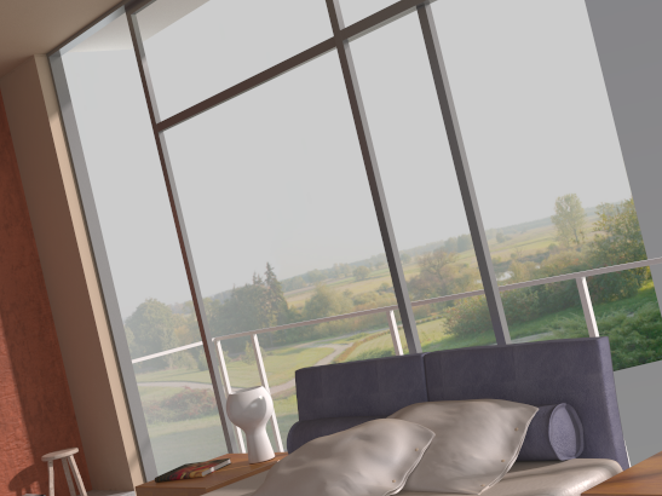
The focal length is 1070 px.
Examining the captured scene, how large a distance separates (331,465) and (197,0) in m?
3.70

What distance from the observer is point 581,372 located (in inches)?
145

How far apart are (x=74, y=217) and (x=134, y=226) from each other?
56.1ft

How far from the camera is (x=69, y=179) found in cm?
692

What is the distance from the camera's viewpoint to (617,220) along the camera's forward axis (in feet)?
78.8

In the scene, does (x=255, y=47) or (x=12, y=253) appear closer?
(x=12, y=253)

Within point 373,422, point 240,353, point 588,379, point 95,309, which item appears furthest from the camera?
point 240,353

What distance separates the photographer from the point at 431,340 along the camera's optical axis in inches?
939

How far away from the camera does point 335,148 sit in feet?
78.5

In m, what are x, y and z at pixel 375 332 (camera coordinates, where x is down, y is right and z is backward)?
(1.87, 0.99, -23.84)

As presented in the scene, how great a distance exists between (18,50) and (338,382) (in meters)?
3.40

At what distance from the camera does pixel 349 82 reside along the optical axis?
4.92 m

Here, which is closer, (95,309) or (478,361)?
(478,361)

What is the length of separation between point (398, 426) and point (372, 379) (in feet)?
2.18

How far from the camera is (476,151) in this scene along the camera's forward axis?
78.6 ft

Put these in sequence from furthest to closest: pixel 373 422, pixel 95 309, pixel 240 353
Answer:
pixel 240 353 → pixel 95 309 → pixel 373 422

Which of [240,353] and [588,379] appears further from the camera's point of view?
[240,353]

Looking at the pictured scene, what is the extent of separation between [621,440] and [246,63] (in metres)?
21.0

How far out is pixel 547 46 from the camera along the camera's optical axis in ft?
78.9

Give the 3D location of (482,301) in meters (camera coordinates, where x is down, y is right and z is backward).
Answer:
(1.20, 3.36, -23.91)

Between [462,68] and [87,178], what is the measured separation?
1798cm

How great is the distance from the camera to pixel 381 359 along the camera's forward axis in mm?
4459

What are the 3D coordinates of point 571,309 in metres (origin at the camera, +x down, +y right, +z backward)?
(1.36, 5.34, -23.94)
